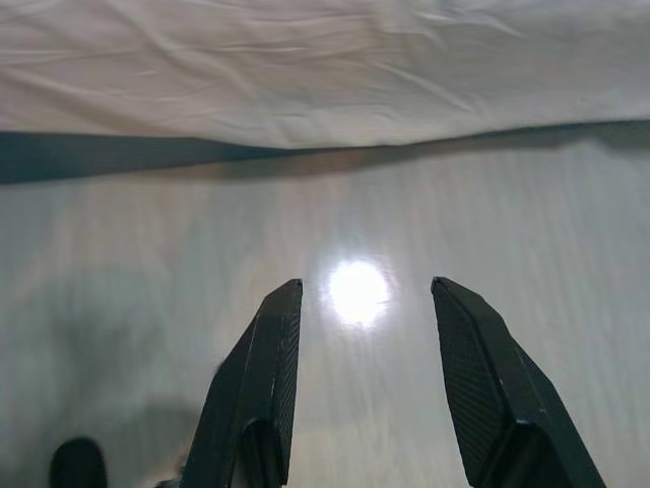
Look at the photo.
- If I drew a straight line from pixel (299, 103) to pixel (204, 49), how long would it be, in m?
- Roughly 0.124 metres
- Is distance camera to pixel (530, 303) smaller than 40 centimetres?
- Nope
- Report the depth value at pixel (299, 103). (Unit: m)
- Roughly 0.479 metres
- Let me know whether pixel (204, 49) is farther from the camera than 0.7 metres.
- Nope
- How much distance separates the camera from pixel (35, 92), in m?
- Roughly 0.400 metres
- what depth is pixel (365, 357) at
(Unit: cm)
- Roughly 67.3 centimetres
